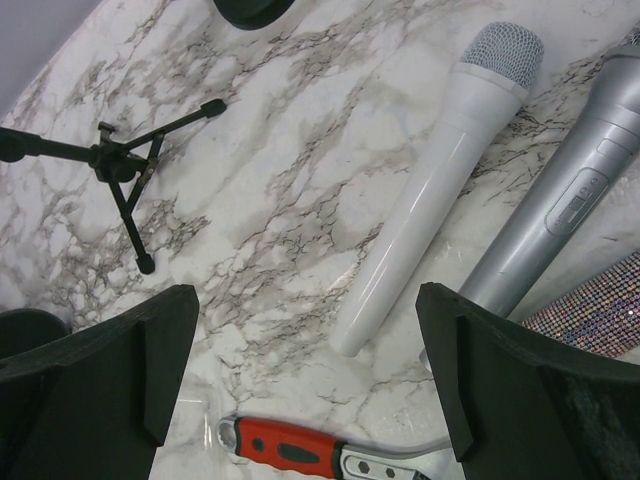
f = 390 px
1. Which way, left or right, should the white microphone near (440,190) be dragged across the image to reach the silver microphone near (560,200)?
right
2. Would going 0.048 m forward take the gripper's fingertips beyond the white microphone near (440,190)?
no
3. If the camera-carrying gripper advances 0.12 m, do the fingertips travel past the point even with the silver microphone near (560,200)?
yes
